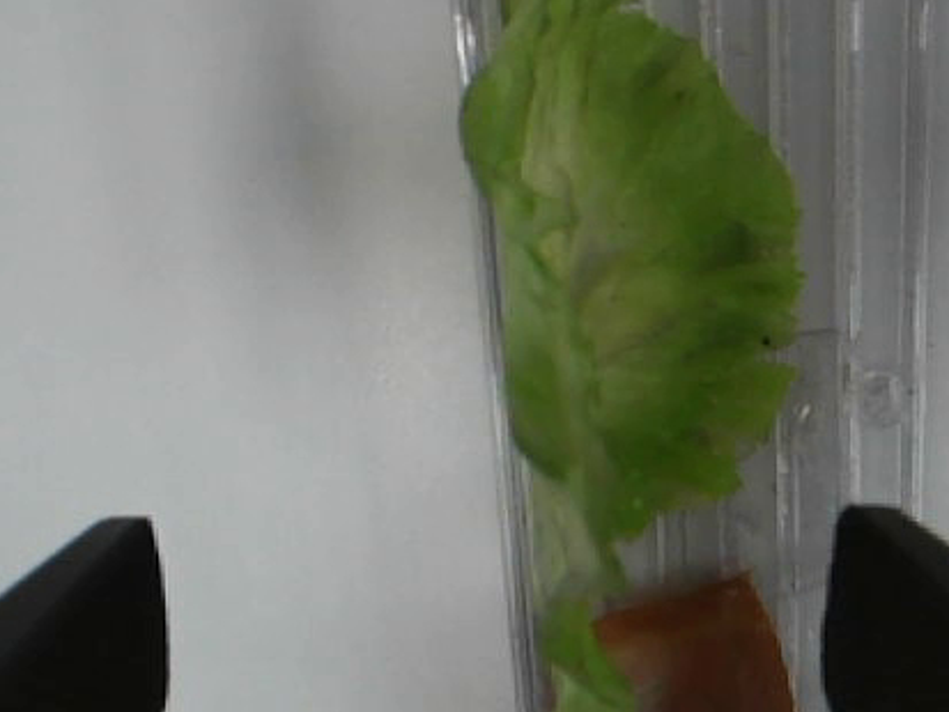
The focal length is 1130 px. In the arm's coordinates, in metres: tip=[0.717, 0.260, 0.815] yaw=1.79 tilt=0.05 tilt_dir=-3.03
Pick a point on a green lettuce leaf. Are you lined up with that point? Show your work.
Green lettuce leaf: pixel (623, 276)
Going straight down, the gripper lands at: (482, 328)
Error right in the picture ≈ 0.023 m
Error up in the picture ≈ 0.013 m
Picture right, in the arm's axes = (cos(yaw), sin(yaw)) = (cos(1.79), sin(1.79)) = (-0.217, 0.976)
Picture up, in the arm's axes = (-sin(yaw), cos(yaw)) = (-0.976, -0.217)
Move = error right * picture right + error up * picture up = 0.023 * (-0.217, 0.976) + 0.013 * (-0.976, -0.217) = (-0.018, 0.020) m
Target = tip + move = (0.717, 0.260) + (-0.018, 0.020) = (0.699, 0.280) m
Length of the move = sqrt((-0.018)^2 + 0.020^2) = 0.027 m
Lined up (within 0.02 m)? 0.027 >= 0.02, so no
